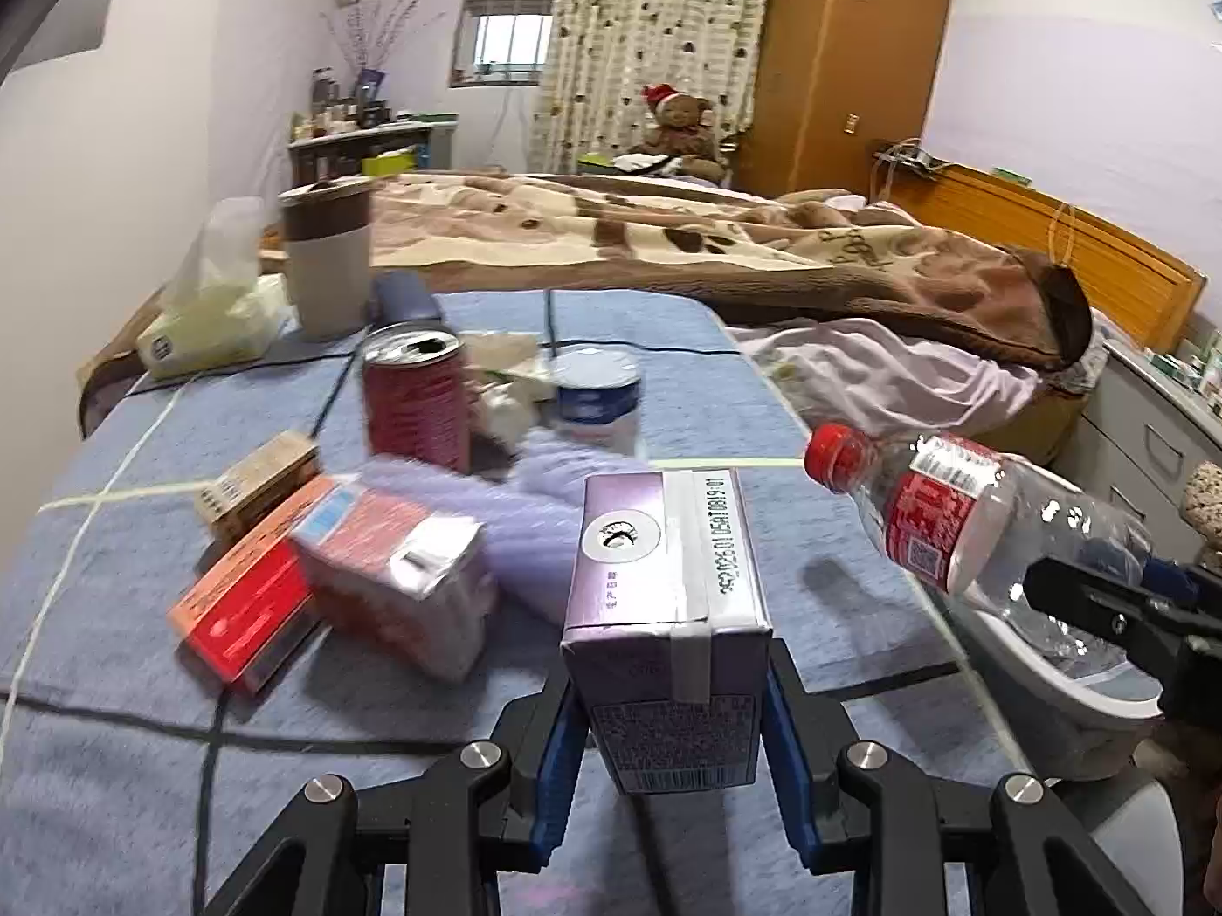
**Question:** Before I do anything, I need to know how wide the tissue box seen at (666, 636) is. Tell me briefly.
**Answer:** My estimate is 0.035 m.

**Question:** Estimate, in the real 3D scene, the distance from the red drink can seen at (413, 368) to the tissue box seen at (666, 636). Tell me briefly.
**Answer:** roughly 0.172 m

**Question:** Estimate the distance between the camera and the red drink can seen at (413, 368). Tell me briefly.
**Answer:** 0.196 m, roughly.

